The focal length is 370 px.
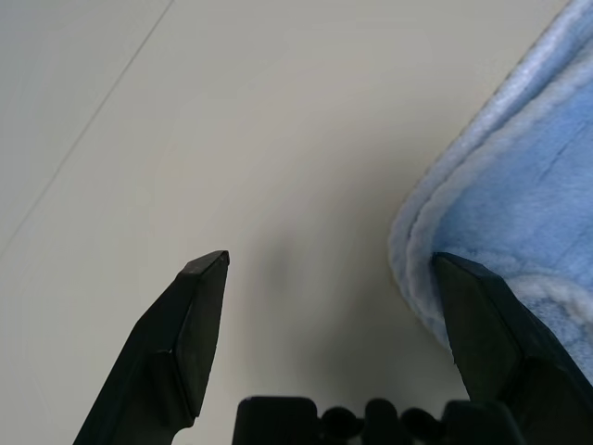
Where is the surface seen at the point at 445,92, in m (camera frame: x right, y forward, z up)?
(0.072, 0.176, 0.065)

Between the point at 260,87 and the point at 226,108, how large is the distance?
2.7 centimetres

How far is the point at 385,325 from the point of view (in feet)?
0.56

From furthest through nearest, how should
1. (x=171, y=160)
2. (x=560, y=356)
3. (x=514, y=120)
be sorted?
(x=171, y=160)
(x=514, y=120)
(x=560, y=356)

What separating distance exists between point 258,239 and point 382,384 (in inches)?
3.84

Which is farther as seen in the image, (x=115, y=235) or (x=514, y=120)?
(x=115, y=235)

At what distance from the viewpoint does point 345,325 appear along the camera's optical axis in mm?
178

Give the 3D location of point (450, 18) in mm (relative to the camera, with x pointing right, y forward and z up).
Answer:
(77, 182, 104)

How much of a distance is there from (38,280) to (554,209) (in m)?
0.35

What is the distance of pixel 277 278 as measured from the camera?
0.20 m

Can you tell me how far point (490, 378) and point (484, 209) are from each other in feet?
0.27

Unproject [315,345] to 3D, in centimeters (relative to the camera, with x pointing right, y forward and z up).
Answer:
(1.0, 18.2, -5.9)

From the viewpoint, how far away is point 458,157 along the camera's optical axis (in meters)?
0.16

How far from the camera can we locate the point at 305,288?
0.19 m

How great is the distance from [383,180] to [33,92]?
1.202 feet

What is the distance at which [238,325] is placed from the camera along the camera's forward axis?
0.20m

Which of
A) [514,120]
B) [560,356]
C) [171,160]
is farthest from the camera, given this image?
[171,160]

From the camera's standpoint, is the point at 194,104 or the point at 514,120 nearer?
the point at 514,120

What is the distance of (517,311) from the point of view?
8.6 cm

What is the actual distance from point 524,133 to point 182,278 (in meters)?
0.14

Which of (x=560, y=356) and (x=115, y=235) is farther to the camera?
(x=115, y=235)

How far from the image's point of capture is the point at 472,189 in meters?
0.15

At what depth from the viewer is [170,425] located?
8.2cm
